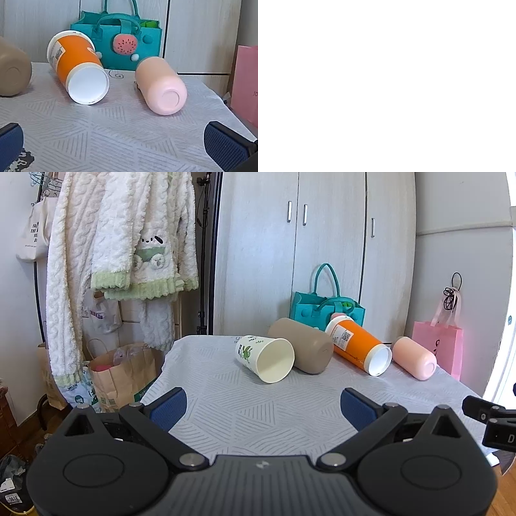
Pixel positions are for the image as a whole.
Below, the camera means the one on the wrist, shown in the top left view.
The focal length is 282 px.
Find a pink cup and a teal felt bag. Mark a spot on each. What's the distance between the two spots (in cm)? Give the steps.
Pink cup: pixel (160, 85), depth ≈ 37.2 cm
Teal felt bag: pixel (117, 40), depth ≈ 87.4 cm
Offset in the image plane ≈ 10.9 cm
Depth offset = 87.4 − 37.2 = 50.2 cm
Distance = √(offset in the image plane² + depth offset²) = √(10.9² + 50.2²) = 51.4 cm
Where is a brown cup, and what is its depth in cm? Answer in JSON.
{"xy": [2, 64], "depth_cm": 36.7}
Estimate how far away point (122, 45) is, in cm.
87.4
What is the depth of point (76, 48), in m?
0.426
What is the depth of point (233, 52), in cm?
120.2
